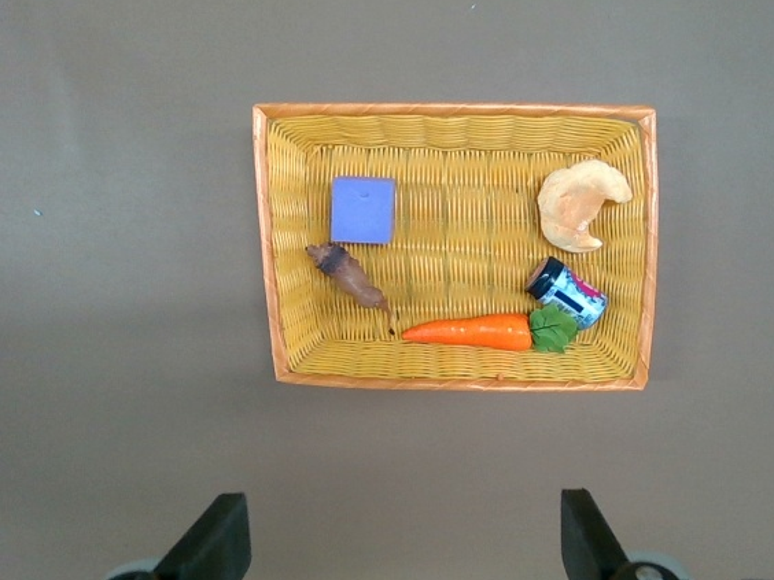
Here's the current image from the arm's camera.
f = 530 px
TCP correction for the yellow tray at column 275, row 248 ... Left: 6.1 inches, then up: 2.9 inches
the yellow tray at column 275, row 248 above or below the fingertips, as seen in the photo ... Above
